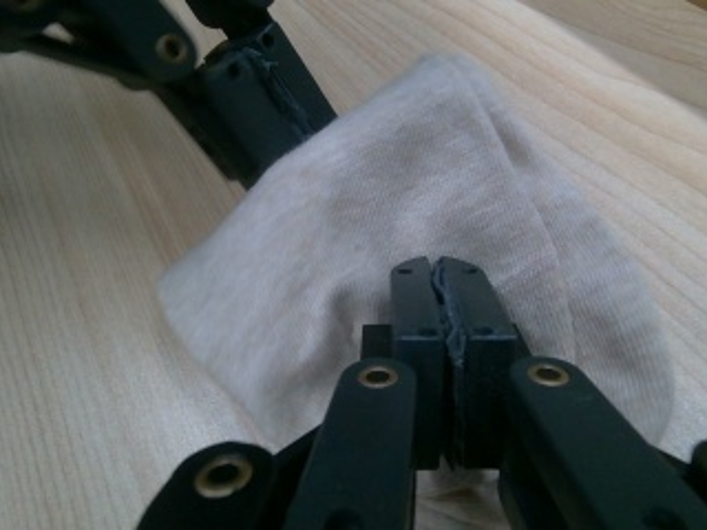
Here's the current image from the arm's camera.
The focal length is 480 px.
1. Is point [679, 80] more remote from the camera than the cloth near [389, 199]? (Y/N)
Y
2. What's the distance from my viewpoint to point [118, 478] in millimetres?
118 mm
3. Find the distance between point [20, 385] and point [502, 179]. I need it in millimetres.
134 mm
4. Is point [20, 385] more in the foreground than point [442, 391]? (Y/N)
N
